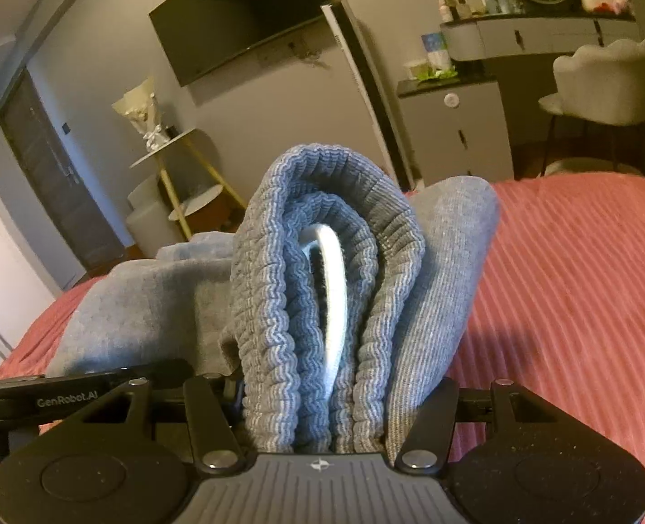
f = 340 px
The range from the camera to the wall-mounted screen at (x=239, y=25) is 1.40 meters.
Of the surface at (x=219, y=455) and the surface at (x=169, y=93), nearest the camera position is the surface at (x=219, y=455).
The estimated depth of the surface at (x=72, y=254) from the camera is 2.83 meters.
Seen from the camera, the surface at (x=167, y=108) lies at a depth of 1.84 meters.
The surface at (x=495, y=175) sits 1.20 meters from the camera.
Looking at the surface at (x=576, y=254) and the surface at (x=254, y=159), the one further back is the surface at (x=254, y=159).
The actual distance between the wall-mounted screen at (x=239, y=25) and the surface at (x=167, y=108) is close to 0.75 meters.
